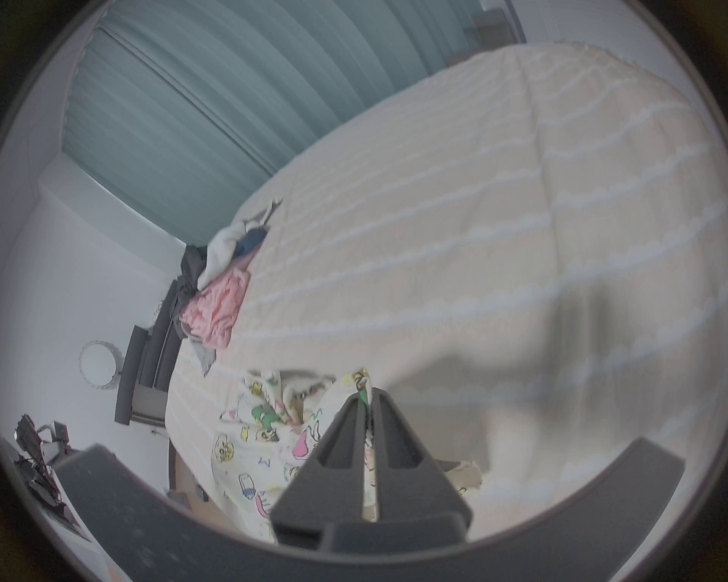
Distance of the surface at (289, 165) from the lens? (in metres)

0.948m, roughly.

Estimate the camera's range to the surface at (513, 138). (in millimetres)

203mm or so.

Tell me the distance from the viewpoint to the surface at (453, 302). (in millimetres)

Close to 177mm.

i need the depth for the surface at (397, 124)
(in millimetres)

Around 445mm.

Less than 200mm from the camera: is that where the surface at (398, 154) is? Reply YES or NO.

NO.

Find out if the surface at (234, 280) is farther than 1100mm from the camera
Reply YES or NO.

NO.

